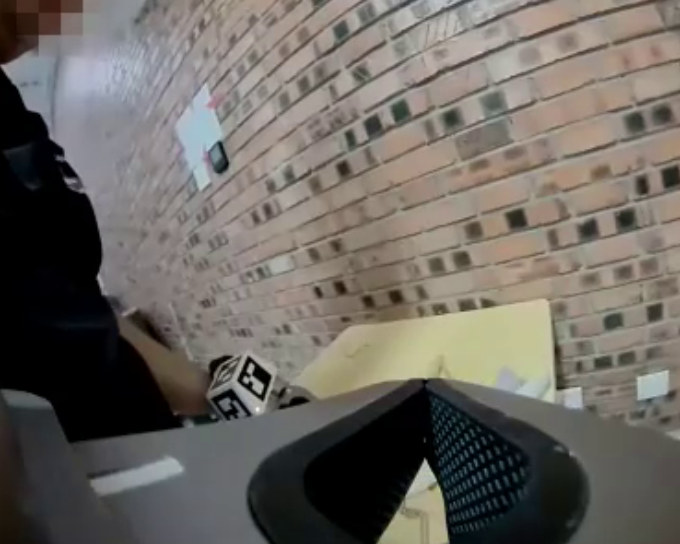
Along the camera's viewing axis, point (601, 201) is 14.0 in out.
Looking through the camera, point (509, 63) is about 14.1 in away.
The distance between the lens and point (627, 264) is 14.3 in.
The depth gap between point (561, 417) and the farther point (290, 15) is 19.9 in.
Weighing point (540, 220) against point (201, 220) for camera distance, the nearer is point (540, 220).
